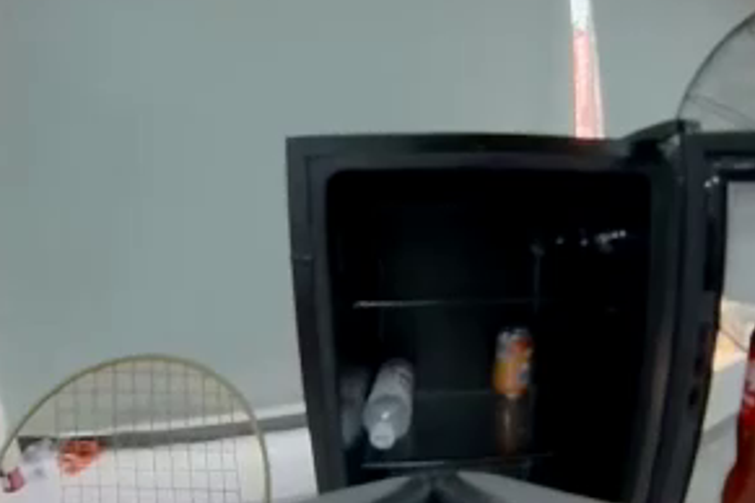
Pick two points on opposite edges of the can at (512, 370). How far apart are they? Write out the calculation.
Actual span ~ 12.2 cm
Opposite edges: (510, 398), (516, 328)
Span in pixels = sqrt((516 - 510)**2 + (398 - 328)**2) = 70 px
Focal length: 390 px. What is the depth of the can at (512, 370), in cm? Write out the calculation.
Depth = focal length * actual span / span in pixels = 390 * 12.2 / 70 = 68.0 cm
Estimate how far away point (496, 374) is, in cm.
66.5
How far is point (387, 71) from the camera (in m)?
0.954
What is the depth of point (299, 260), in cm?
34.4
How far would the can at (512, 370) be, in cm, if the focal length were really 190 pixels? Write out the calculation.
Depth = focal length * actual span / span in pixels = 190 * 12.2 / 70 = 33.1 cm
